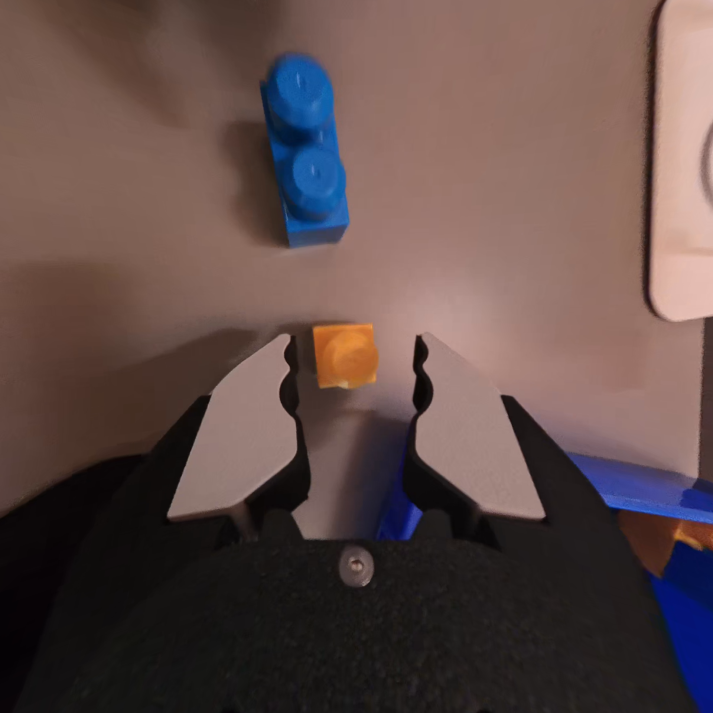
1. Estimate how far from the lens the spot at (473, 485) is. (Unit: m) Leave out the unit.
0.066
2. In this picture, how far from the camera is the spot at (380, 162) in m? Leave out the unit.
0.182
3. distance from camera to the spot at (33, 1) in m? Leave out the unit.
0.143
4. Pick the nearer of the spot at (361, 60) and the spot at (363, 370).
spot at (363, 370)
